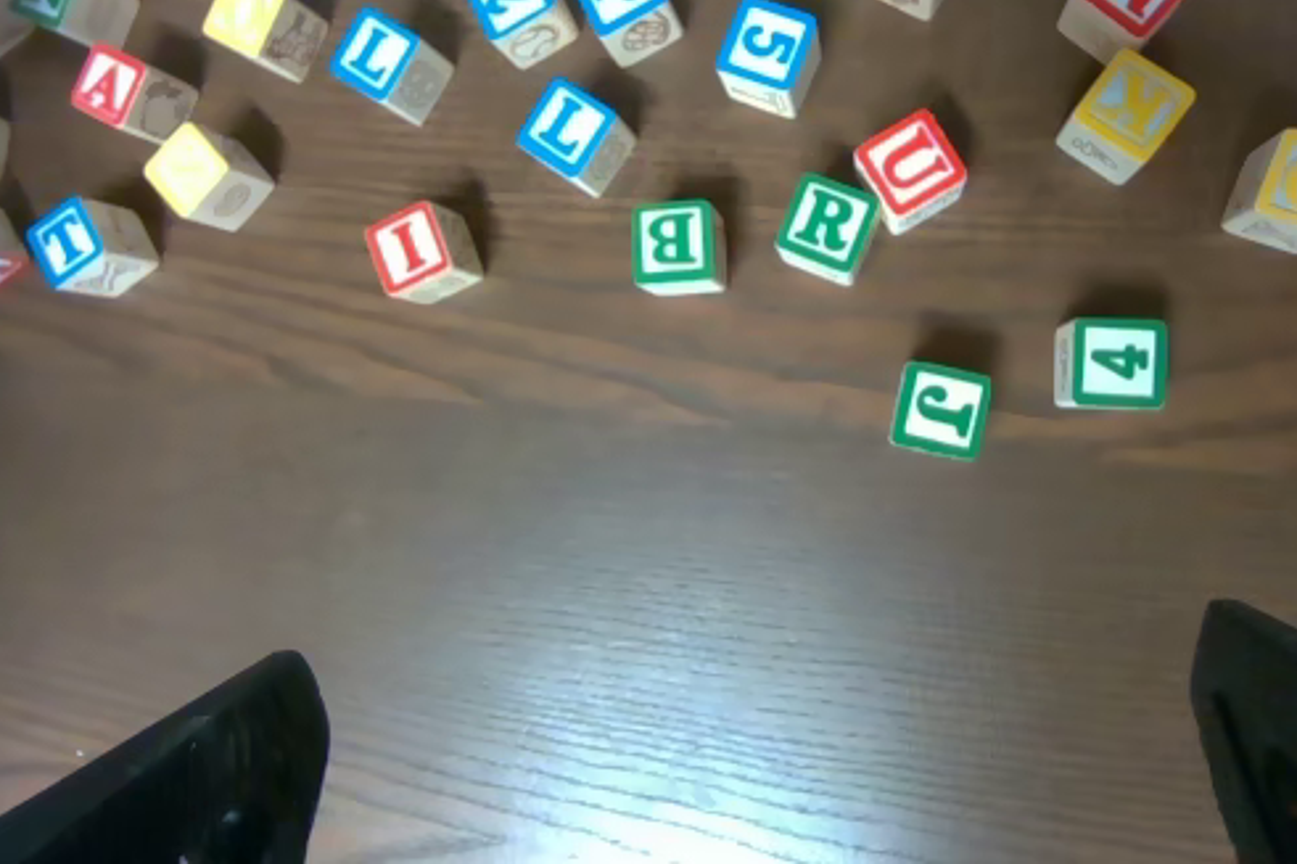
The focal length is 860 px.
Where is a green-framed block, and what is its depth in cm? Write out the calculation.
Location: (944, 397)
Opposite edges: (899, 402), (987, 421)
Size in pixels = sqrt((987 - 899)^2 + (421 - 402)^2) = 90 px
Real size ≈ 3.1 cm
Distance from the camera = focal length * real size / size in pixels = 860 * 3.1 / 90 = 29.6 cm
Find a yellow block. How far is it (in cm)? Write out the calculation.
Location: (1139, 99)
Opposite edges: (1099, 80), (1171, 130)
Size in pixels = sqrt((1171 - 1099)^2 + (130 - 80)^2) = 88 px
Real size ≈ 2.9 cm
Distance from the camera = focal length * real size / size in pixels = 860 * 2.9 / 88 = 28.3 cm
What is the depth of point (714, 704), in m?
0.339
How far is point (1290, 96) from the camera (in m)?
0.311
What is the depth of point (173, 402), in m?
0.386
